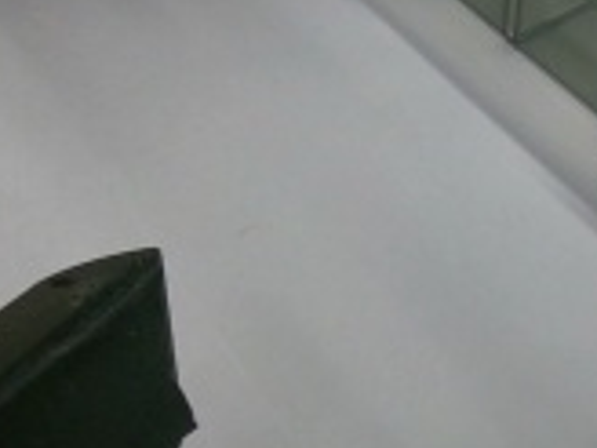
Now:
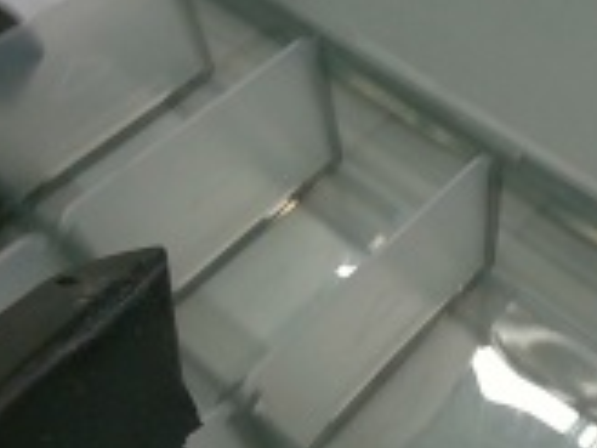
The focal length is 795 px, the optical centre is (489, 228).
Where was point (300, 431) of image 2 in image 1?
out of view
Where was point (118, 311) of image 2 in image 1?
on the gripper
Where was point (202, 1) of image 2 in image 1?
out of view
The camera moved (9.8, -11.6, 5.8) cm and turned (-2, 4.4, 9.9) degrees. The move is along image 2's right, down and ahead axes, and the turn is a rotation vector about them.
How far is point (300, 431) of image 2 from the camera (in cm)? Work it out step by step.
Match in image 1: out of view, so can't triangulate
Depth by eye ≈ 14.5 cm
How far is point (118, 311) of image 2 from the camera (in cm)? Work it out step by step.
Match in image 1: it moves with the camera, so can't triangulate
Depth by eye ≈ 7.3 cm
